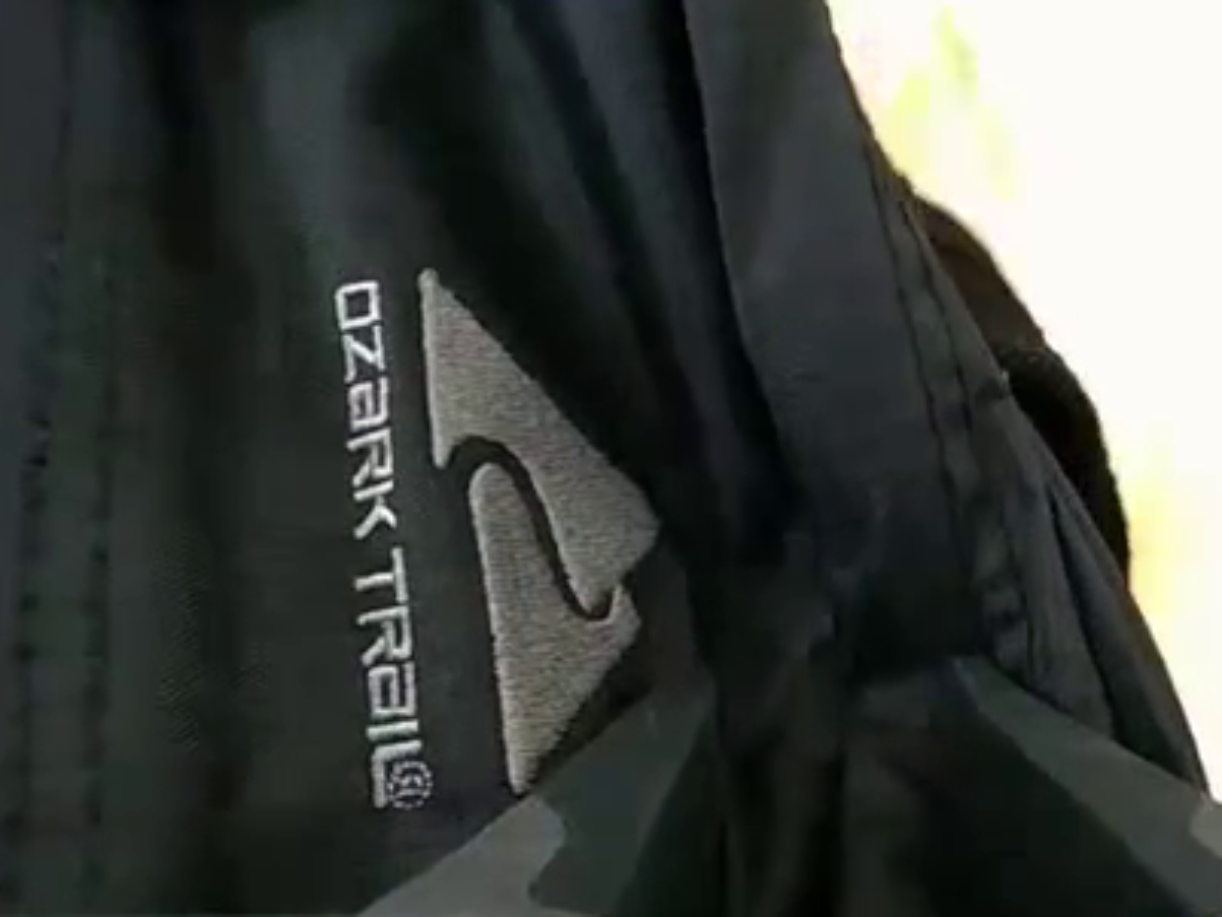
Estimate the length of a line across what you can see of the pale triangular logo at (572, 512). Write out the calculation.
Physical size: about 2.1 cm
Edges: (476, 535), (642, 496)
Size in the image = sqrt((642 - 476)^2 + (535 - 496)^2) = 171 px
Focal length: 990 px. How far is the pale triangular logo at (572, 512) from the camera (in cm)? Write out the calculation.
Distance = focal length * physical size / size in the image = 990 * 2.1 / 171 = 12.2 cm
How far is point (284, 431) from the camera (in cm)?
13.0
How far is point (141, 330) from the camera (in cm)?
13.9
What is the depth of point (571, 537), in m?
0.121
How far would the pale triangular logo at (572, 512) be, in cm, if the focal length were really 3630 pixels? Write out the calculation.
Distance = focal length * physical size / size in the image = 3630 * 2.1 / 171 = 44.6 cm
